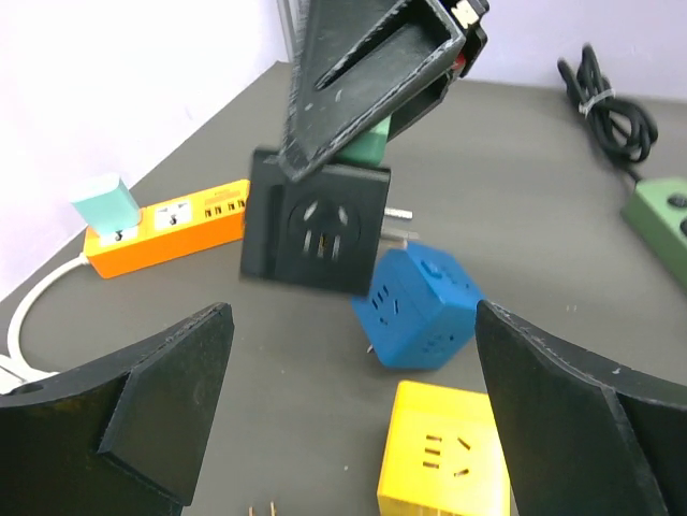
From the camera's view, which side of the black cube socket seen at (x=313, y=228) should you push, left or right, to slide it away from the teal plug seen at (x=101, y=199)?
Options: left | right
left
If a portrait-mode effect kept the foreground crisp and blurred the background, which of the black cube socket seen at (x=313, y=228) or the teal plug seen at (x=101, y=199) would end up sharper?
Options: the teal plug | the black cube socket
the black cube socket
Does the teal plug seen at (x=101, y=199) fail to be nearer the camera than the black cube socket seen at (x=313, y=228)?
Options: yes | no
yes
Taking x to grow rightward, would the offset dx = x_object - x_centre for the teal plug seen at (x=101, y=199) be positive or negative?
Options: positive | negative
negative
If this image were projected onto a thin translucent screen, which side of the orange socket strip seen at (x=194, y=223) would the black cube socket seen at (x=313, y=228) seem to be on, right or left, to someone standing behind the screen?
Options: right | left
left
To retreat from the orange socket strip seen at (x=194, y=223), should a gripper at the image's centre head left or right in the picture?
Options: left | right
right
